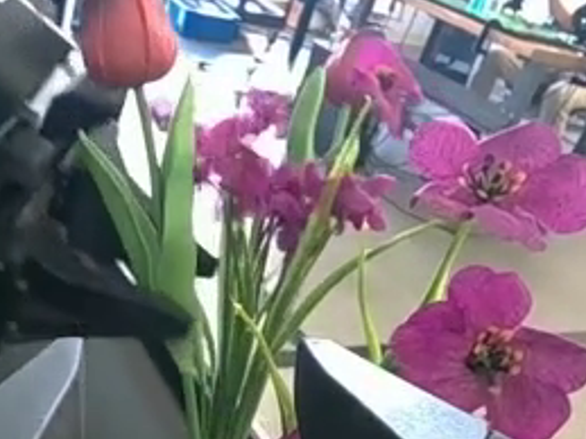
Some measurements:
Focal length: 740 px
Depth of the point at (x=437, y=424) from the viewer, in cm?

~8.0 cm

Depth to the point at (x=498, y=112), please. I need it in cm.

~344.3 cm

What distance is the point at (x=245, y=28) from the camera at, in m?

~4.677 m

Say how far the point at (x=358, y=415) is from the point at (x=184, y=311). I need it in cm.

~20.5 cm

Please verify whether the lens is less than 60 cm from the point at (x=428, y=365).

yes

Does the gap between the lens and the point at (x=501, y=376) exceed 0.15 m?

yes

